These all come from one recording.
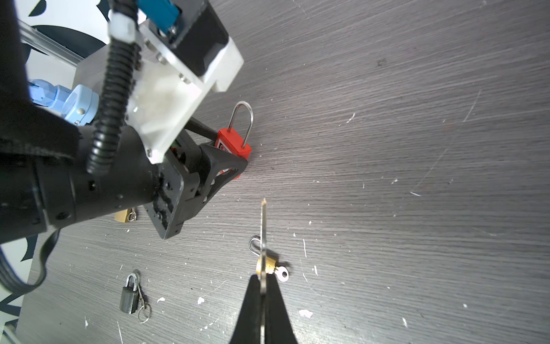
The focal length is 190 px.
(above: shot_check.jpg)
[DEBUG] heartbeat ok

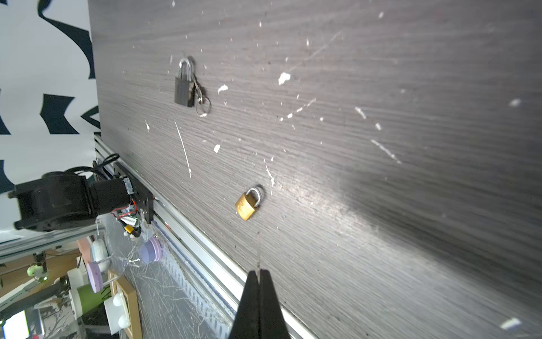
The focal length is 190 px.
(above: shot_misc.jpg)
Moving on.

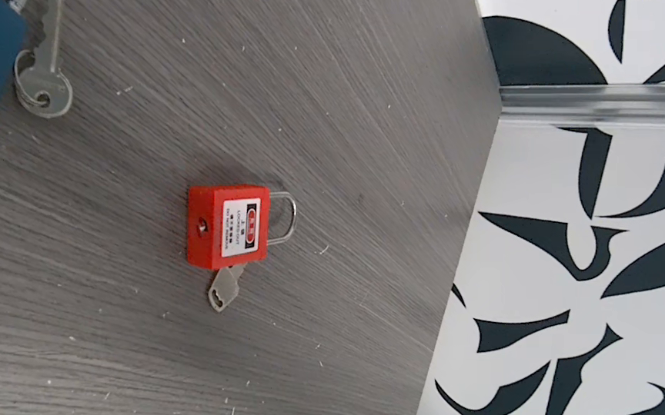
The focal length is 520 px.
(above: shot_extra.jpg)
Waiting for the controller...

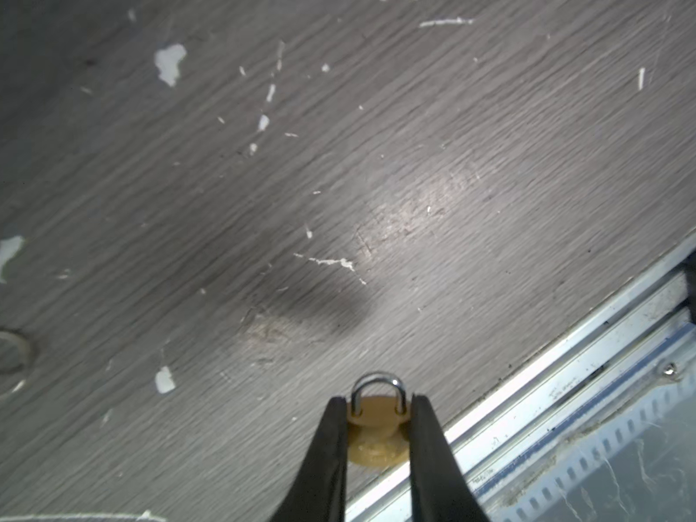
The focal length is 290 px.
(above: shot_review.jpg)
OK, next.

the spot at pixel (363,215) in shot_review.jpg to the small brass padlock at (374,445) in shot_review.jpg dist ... 7.2 cm.
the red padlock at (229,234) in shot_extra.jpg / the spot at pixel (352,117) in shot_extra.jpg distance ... 17.5 cm.
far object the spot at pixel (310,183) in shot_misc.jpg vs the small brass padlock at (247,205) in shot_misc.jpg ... The small brass padlock at (247,205) in shot_misc.jpg.
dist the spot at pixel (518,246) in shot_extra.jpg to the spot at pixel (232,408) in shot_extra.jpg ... 53.0 cm.
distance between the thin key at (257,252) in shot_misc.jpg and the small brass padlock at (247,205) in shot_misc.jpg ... 5.0 cm.
